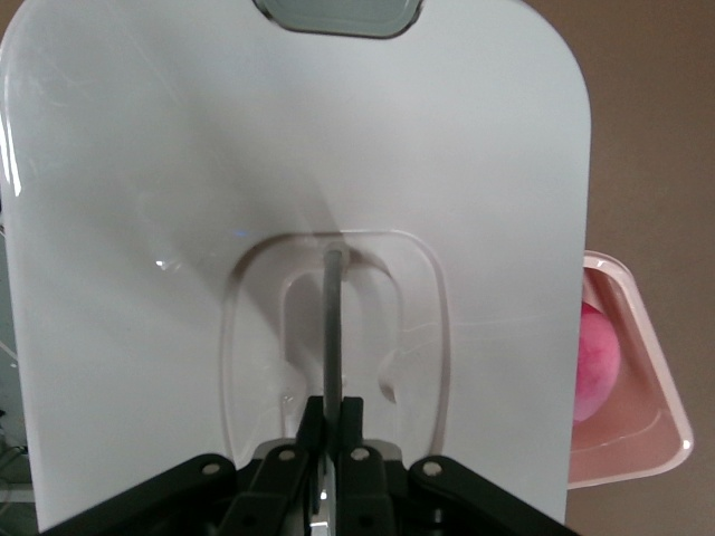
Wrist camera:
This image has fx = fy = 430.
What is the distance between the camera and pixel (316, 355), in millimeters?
The camera is 171 millimeters from pixel (316, 355).

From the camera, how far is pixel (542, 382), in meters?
That's 0.201 meters.

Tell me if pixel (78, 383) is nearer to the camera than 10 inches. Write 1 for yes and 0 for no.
1

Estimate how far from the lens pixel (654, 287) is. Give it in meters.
About 0.543 meters.

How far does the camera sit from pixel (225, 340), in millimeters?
Looks like 164 millimeters.

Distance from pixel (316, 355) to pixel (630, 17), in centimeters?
45.9 centimeters or so.

